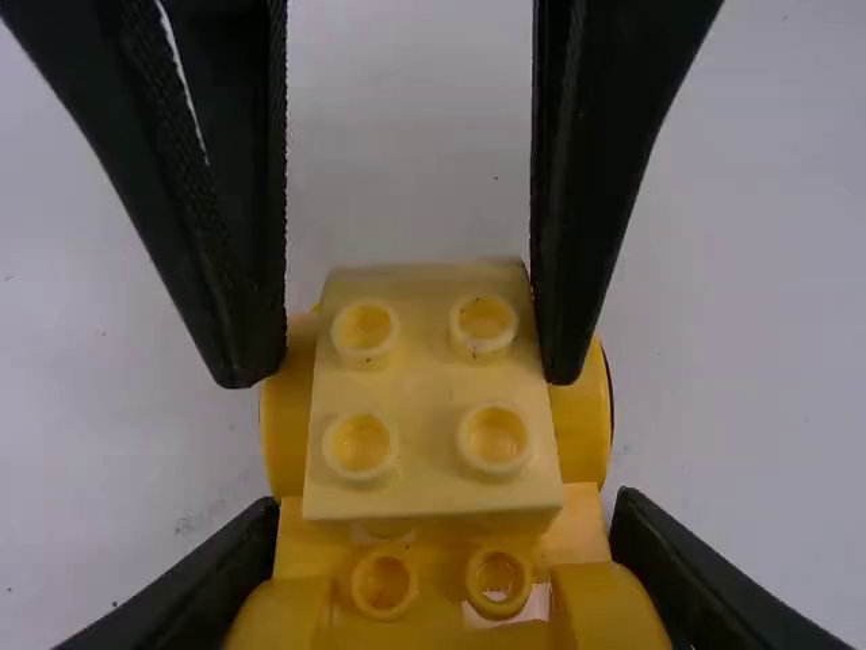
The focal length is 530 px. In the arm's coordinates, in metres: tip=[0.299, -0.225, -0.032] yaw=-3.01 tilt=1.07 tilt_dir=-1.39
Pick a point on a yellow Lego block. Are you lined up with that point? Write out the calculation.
Yellow Lego block: pixel (430, 420)
Where the gripper would land if lowered vertically: (447, 522)
Offset right in the picture: about 0.000 m
Offset up in the picture: about 0.005 m
Picture right, in the arm's axes = (cos(yaw), sin(yaw)) = (cos(-3.01), sin(-3.01)) = (-0.991, -0.131)
Picture up, in the arm's axes = (-sin(yaw), cos(yaw)) = (0.131, -0.991)
Move = offset right * picture right + offset up * picture up = 0.000 * (-0.991, -0.131) + 0.005 * (0.131, -0.991) = (0.001, -0.005) m
Goal = tip + move = (0.299, -0.225) + (0.001, -0.005) = (0.300, -0.230) m
Distance to move = sqrt(0.001^2 + (-0.005)^2) = 0.005 m
Lined up (within 0.02 m)? 0.005 < 0.02, so yes
